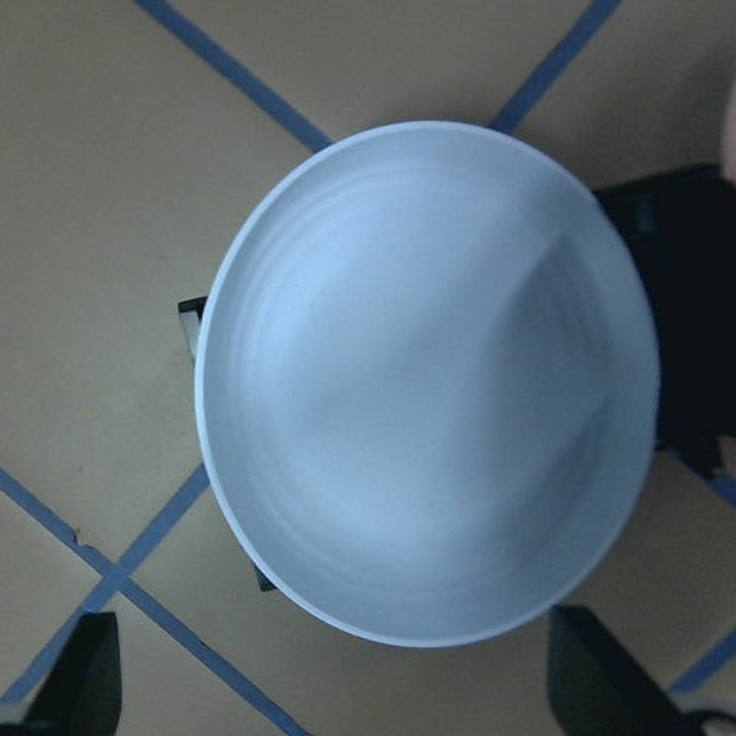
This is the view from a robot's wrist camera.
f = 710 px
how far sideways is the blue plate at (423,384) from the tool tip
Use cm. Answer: Something like 5.1 cm right.
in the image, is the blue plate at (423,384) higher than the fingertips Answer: Yes.
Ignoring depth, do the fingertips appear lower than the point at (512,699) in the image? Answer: No.
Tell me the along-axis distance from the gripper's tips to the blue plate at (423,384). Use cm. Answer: About 15.2 cm.
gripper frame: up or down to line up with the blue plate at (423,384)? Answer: It's up.
